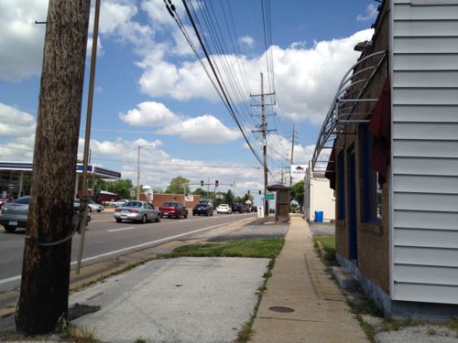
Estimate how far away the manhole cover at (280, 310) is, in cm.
608.6
